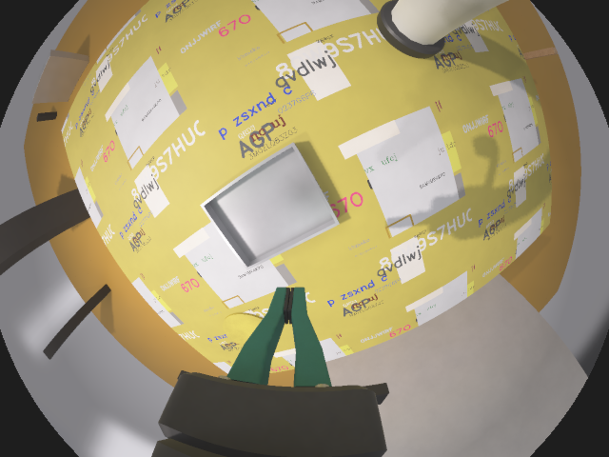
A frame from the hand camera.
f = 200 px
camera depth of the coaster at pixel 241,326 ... 31.1 cm
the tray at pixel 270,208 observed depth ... 23.0 cm
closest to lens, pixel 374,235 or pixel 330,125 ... Pixel 330,125
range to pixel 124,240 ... 26.0 cm
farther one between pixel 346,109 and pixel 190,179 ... Pixel 190,179
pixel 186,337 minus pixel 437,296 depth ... 6.6 cm
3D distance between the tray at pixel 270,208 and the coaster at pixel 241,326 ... 22.4 cm
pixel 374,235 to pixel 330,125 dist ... 14.4 cm
